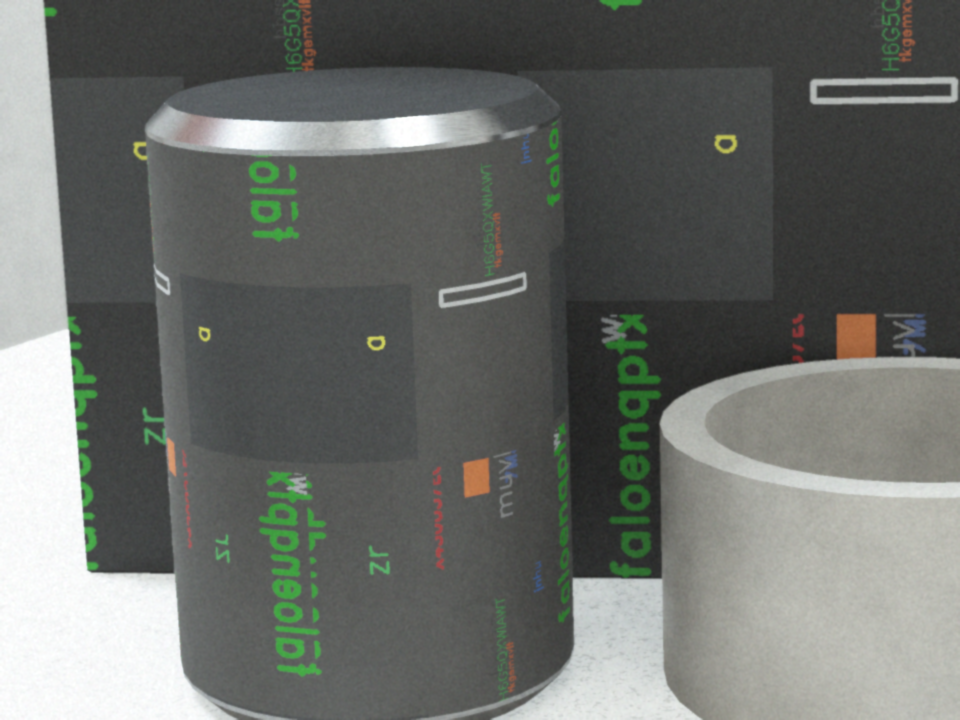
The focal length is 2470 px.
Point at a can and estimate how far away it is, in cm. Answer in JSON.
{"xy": [365, 391], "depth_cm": 41.6}
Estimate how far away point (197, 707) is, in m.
0.454
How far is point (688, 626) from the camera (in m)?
0.441
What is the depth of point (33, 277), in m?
2.890
